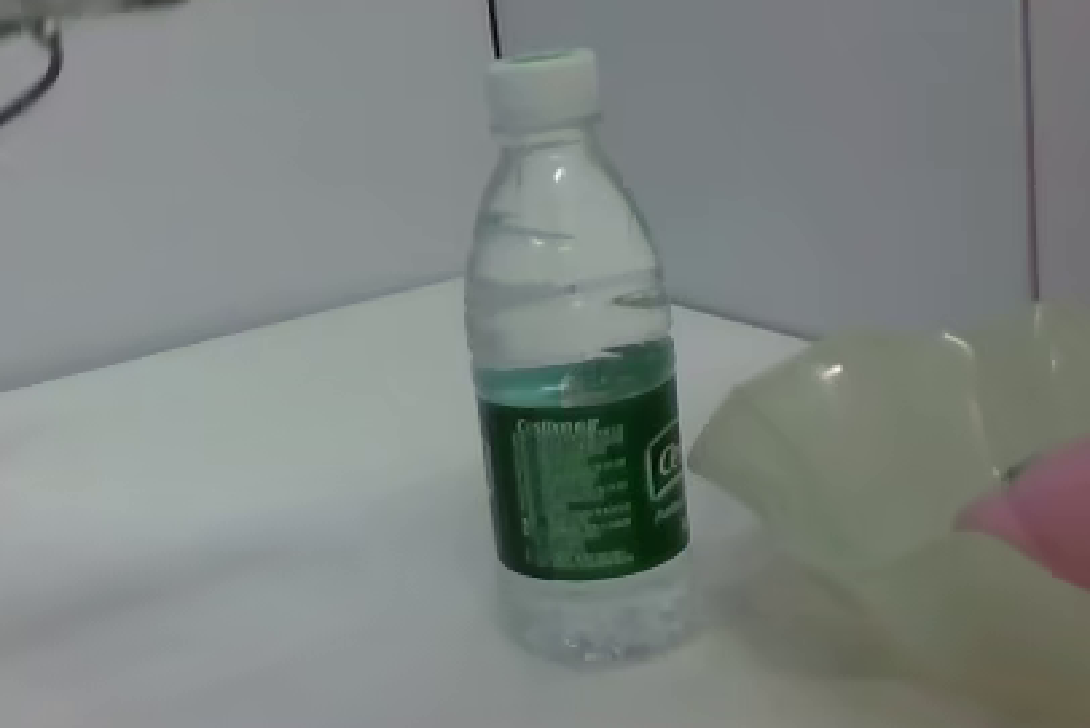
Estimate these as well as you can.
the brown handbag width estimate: Not found.
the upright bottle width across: 57 mm.
